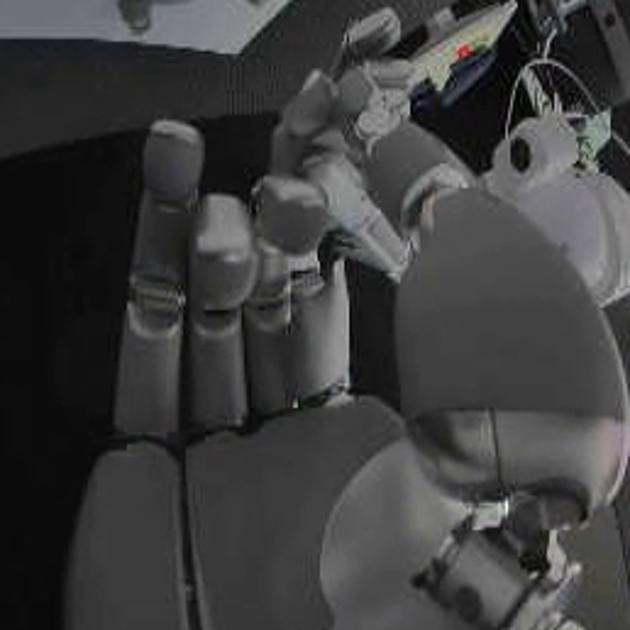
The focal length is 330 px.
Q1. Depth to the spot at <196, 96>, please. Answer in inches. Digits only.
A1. 13.7

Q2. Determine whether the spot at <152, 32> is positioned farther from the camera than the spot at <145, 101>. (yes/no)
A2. no

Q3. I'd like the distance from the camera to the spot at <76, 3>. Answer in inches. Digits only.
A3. 5.1

